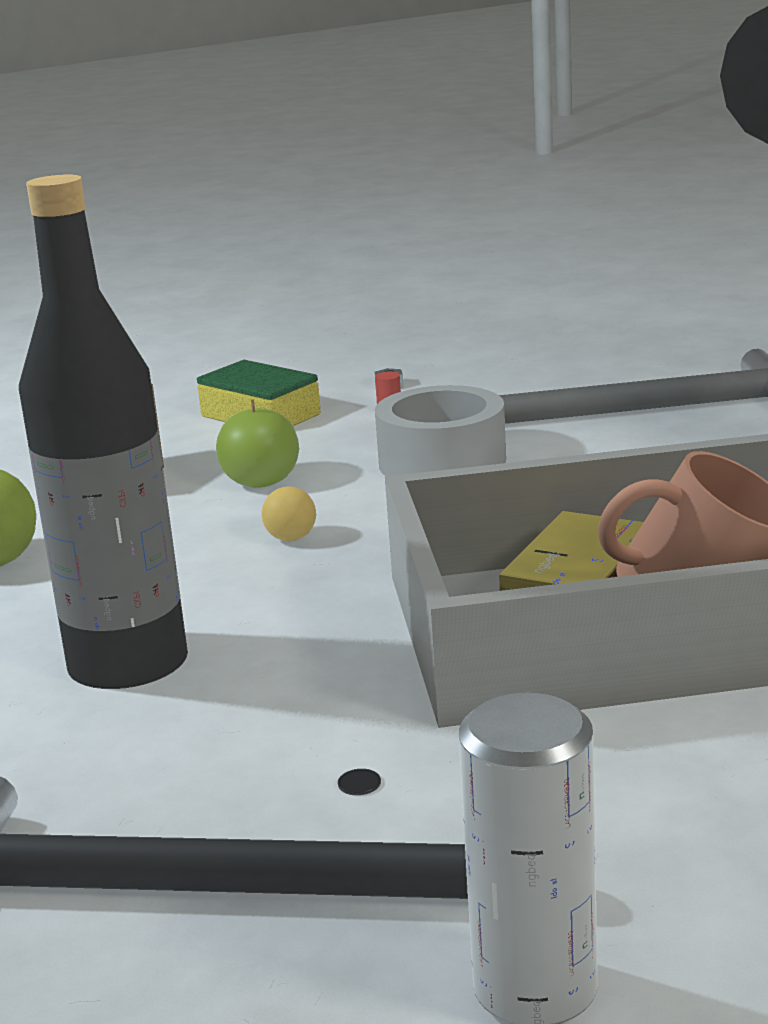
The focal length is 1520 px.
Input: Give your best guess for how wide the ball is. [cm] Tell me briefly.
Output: I'd estimate 3.8 cm.
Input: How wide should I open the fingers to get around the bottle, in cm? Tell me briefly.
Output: 7.4 cm wide.
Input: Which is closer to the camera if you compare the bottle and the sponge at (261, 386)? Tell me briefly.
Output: The nearer one is the bottle.
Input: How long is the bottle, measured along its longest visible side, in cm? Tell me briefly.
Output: It measures roughly 30.5 cm.
